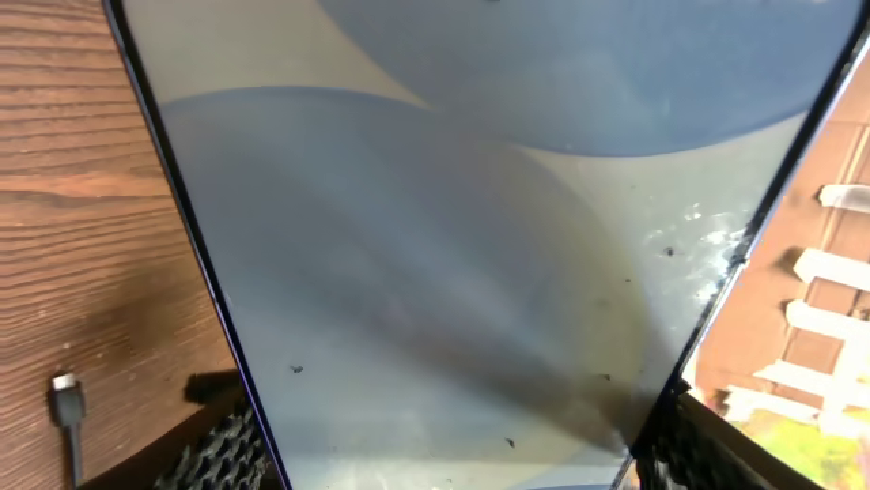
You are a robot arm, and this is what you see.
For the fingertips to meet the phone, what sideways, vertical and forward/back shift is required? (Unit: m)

0.007 left / 0.051 up / 0.012 back

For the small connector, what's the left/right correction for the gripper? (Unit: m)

0.186 left

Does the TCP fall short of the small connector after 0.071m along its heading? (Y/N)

Y.

